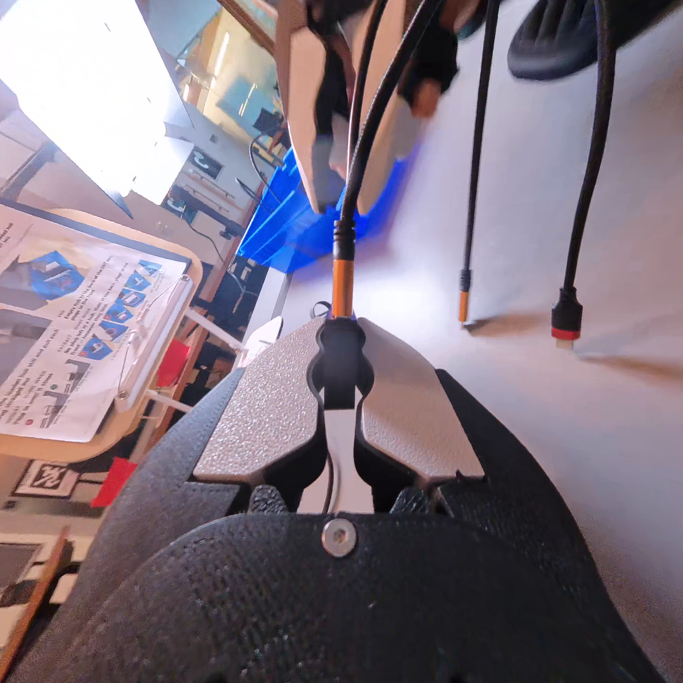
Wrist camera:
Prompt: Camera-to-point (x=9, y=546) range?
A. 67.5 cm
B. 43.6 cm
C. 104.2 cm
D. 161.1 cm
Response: D

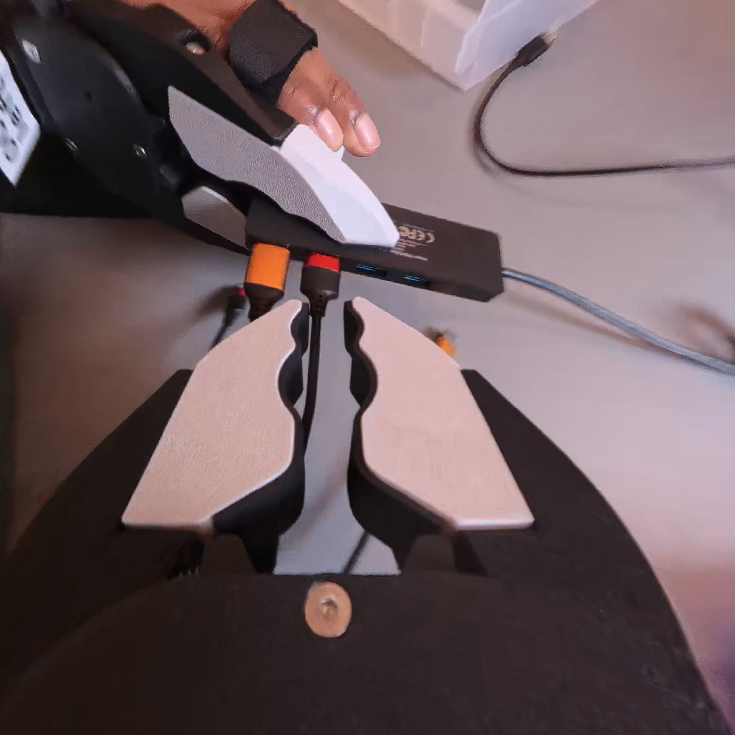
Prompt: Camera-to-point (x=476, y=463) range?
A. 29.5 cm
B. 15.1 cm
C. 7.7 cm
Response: C

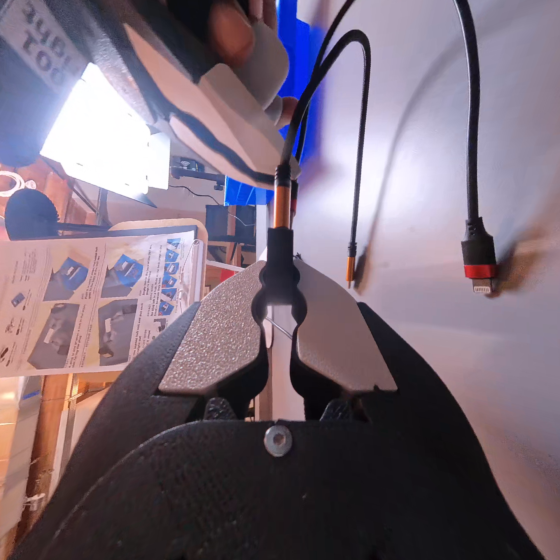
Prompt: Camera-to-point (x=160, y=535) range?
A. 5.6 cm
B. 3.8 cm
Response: B

